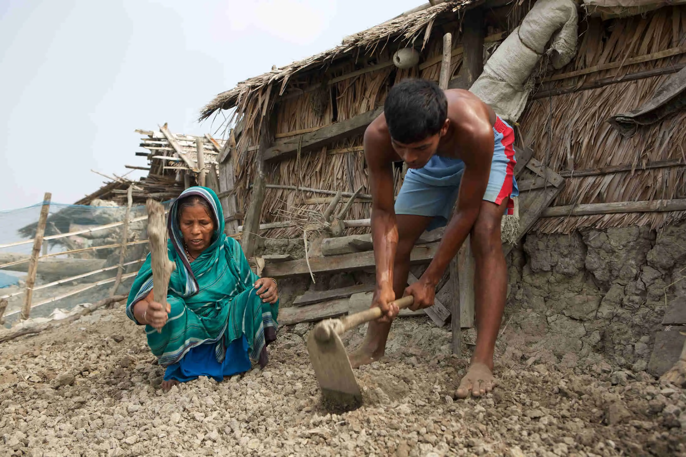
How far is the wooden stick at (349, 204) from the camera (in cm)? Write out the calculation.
Edge pixels: (362, 185), (340, 219)
Real span ≈ 34.9 cm
Span in pixels = sqrt((362 - 340)^2 + (219 - 185)^2) = 40 px
Focal length ≈ 490 px
Distance = focal length * real span / span in pixels = 490 * 34.9 / 40 = 427.5 cm
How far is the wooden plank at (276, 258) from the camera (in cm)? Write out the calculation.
Edge pixels: (263, 258), (292, 257)
Real span ≈ 25.0 cm
Span in pixels = sqrt((292 - 263)^2 + (258 - 257)^2) = 29 px
Distance = focal length * real span / span in pixels = 490 * 25.0 / 29 = 422.4 cm
